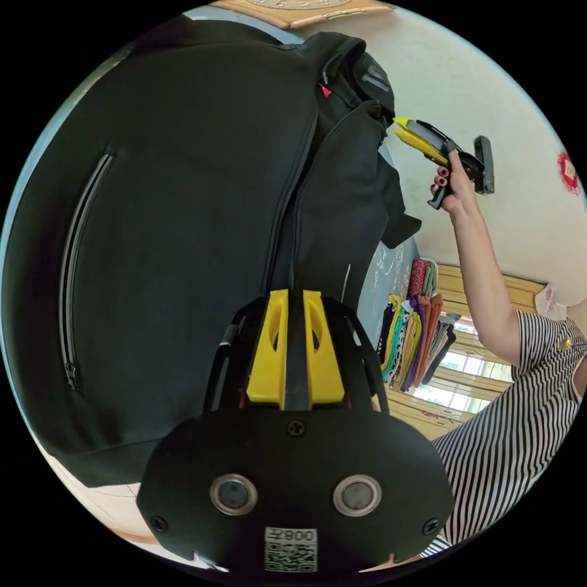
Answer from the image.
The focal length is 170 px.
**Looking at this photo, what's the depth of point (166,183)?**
92mm

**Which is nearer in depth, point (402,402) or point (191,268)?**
Point (191,268)

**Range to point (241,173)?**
135mm

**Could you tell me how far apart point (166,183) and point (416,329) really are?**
733mm

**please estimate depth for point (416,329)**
539mm

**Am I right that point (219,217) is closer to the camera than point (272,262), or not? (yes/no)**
Yes

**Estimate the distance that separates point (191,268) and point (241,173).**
101mm

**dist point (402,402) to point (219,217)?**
1866mm

